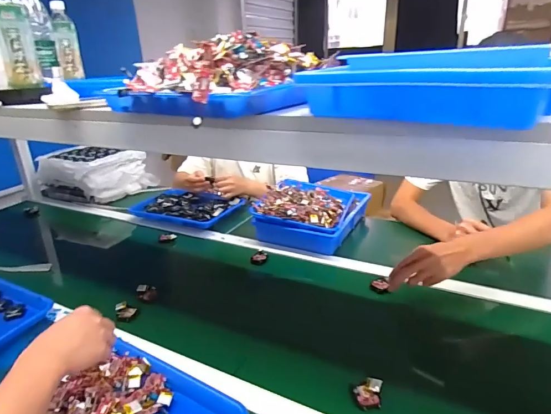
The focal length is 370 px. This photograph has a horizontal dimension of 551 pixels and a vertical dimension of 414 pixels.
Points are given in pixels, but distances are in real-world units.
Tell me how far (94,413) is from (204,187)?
32.76 inches

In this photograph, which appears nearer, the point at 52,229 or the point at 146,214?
the point at 146,214

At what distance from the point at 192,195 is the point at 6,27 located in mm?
712

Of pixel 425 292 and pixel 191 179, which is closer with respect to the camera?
pixel 425 292

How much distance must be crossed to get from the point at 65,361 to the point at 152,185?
1.036 m

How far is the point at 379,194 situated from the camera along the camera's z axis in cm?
240.3

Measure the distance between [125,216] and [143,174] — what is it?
10.93 inches

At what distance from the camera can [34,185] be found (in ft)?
4.251

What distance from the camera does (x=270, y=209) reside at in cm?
97.2

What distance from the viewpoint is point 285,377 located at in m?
0.631

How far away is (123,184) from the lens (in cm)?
131.6

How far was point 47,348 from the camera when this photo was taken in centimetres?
42.7

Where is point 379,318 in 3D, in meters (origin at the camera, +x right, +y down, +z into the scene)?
(0.221, 0.238, 0.805)

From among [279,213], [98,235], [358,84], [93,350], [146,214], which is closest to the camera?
[358,84]

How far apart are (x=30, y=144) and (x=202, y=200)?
2.143 feet

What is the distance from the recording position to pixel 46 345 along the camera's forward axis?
431 millimetres

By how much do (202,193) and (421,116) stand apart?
3.328 ft

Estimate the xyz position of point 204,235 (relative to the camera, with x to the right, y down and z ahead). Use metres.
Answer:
(-0.202, 0.079, 1.031)

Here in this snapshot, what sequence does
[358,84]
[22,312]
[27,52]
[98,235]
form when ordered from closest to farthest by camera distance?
1. [358,84]
2. [27,52]
3. [22,312]
4. [98,235]

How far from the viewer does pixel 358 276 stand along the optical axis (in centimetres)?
92.7

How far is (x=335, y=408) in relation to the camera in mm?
543

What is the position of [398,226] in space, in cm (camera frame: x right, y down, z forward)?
(37.4, 6.1, 115.1)
